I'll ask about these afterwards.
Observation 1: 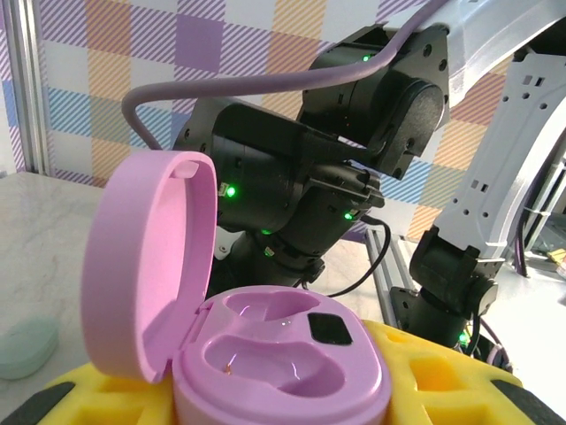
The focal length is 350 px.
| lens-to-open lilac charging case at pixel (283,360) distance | 6.7 cm |
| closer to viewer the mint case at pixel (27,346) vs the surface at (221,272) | the surface at (221,272) |
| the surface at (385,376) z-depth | 6.4 cm |
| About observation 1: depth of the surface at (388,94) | 18.4 cm |
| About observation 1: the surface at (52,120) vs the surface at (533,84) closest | the surface at (533,84) |
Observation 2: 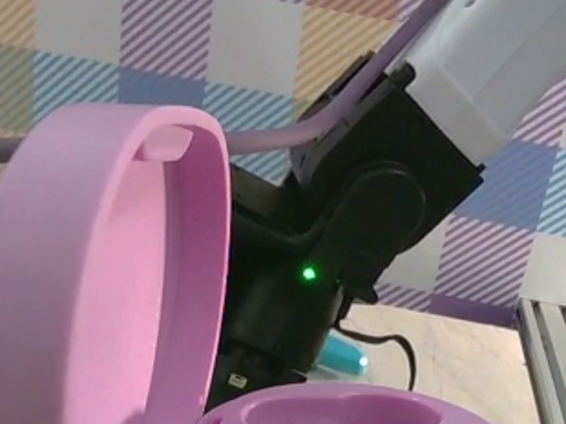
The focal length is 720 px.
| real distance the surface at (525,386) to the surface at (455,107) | 37.2 cm |
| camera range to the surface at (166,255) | 9.6 cm |
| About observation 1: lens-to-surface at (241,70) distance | 65.5 cm |
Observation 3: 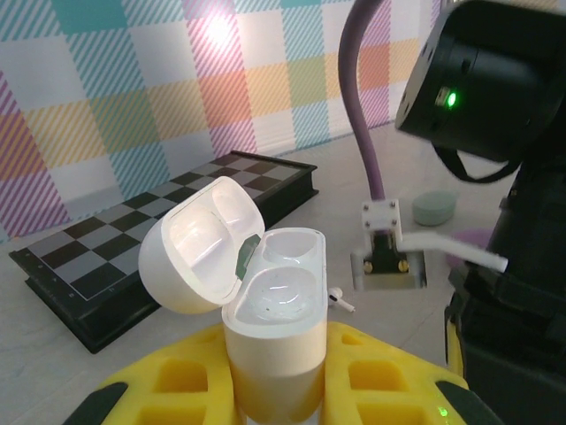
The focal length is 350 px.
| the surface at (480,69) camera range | 15.4 cm |
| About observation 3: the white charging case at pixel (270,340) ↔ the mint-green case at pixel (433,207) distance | 39.4 cm |
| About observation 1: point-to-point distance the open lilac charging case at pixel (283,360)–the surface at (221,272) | 19.7 cm |
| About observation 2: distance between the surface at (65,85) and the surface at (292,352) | 53.3 cm |
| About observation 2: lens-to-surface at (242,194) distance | 30.4 cm |
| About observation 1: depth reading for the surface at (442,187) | 69.3 cm |
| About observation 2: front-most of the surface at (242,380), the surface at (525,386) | the surface at (242,380) |
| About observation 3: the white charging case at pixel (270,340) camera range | 5.9 cm |
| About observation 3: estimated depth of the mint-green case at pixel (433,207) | 40.6 cm |
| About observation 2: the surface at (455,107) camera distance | 27.9 cm |
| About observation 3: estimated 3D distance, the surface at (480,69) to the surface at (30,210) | 61.8 cm |
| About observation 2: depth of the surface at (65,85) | 75.4 cm |
